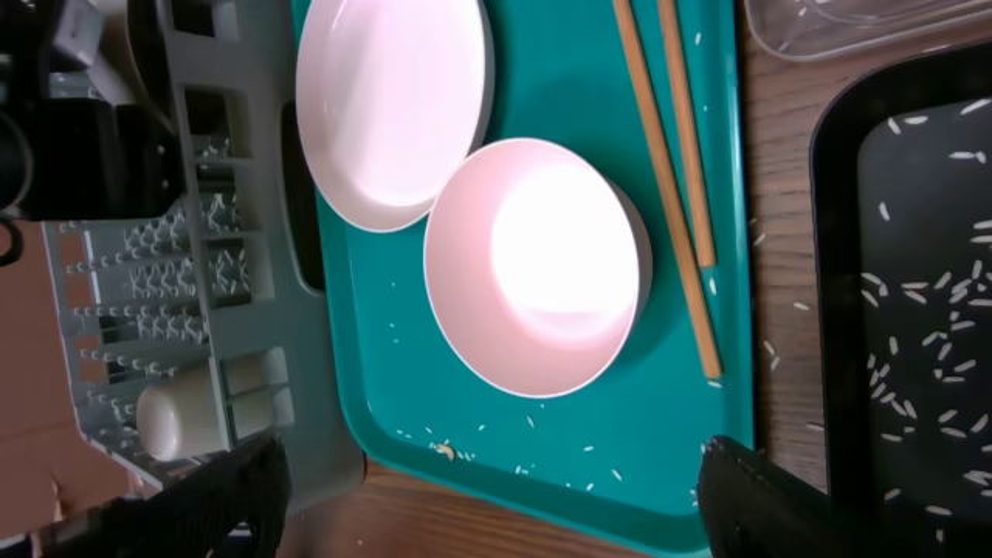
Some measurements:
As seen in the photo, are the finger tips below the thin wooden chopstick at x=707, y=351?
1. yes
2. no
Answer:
1.
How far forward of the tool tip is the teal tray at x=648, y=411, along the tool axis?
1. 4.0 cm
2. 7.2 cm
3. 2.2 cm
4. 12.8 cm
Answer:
4.
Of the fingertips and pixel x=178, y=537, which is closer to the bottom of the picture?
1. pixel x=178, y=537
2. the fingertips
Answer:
1.
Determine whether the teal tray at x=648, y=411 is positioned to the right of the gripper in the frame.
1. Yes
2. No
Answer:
1.
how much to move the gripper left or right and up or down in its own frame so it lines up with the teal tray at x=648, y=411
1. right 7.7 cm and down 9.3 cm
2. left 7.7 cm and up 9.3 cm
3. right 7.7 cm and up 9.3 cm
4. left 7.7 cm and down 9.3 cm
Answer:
1.
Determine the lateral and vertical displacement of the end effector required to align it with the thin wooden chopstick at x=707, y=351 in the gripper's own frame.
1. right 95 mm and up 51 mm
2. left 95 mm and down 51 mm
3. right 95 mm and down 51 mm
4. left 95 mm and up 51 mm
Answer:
3.
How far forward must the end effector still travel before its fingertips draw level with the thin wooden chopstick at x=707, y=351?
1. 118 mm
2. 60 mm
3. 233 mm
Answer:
1.
